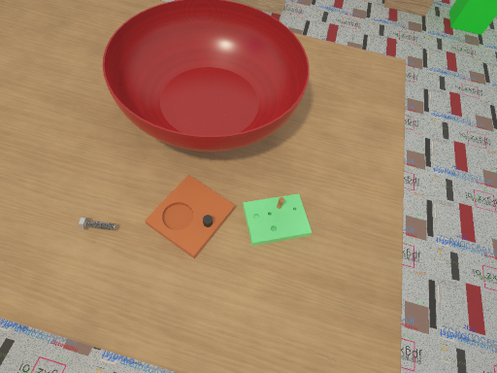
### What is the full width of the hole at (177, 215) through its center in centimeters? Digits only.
3

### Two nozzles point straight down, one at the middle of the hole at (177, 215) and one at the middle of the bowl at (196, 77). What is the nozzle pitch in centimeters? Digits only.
19

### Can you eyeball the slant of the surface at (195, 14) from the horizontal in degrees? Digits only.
77

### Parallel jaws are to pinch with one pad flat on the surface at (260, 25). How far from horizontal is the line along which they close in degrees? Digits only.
12

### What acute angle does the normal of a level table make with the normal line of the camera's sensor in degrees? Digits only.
31

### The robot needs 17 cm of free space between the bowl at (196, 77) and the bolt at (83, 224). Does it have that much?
Nope

